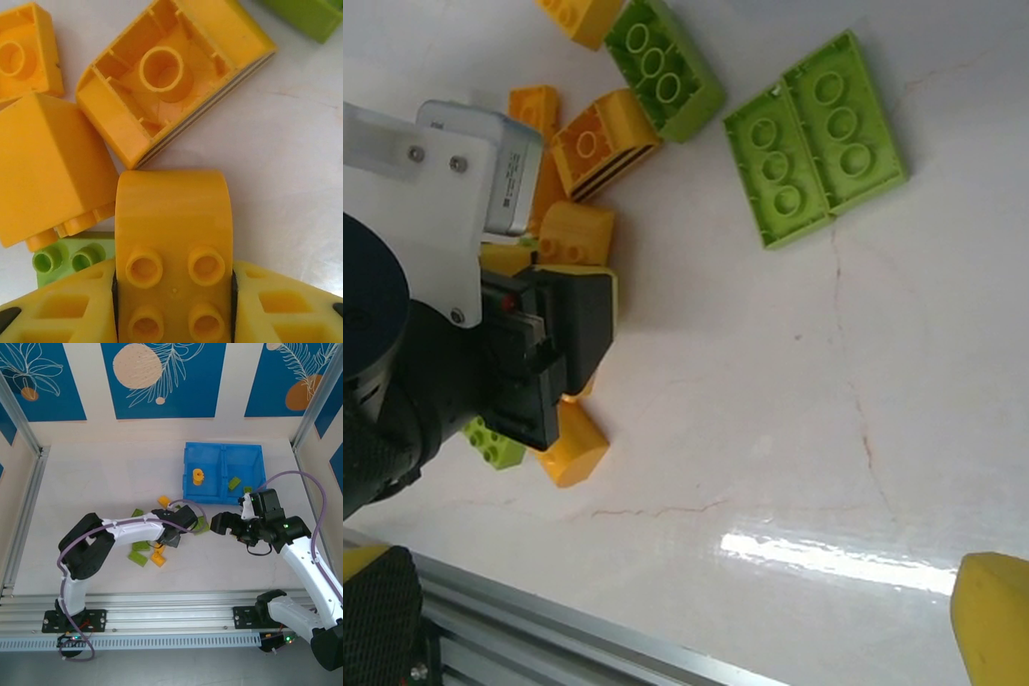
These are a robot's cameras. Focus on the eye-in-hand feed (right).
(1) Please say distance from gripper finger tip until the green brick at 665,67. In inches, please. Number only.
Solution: 9.6
